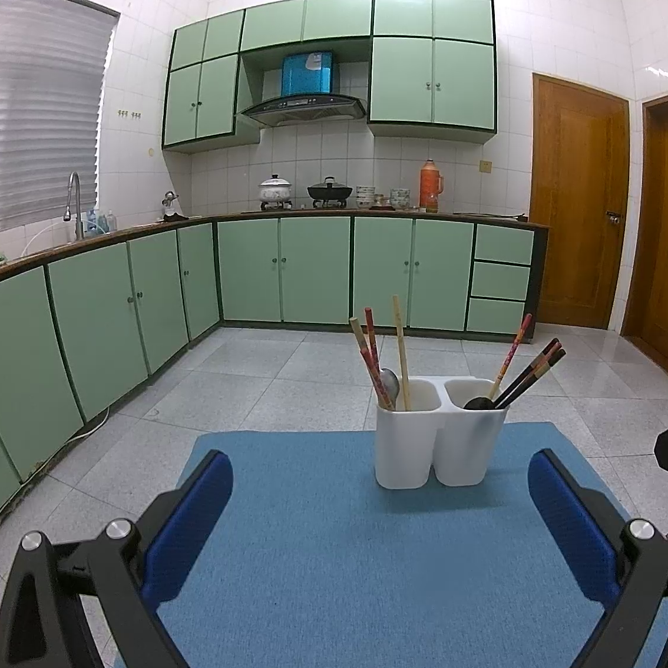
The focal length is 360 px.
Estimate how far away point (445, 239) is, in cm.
209.0
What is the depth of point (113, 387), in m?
1.329
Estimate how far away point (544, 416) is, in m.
1.518
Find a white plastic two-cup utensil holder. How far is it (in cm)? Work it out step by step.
Position in the image: (449, 437)
Opposite edges: (376, 432), (499, 432)
Apparent size = 499 - 376 = 123 px
Actual size ≈ 14.3 cm
Distance from the camera = focal length * actual size / apparent size = 360 * 14.3 / 123 = 41.9 cm
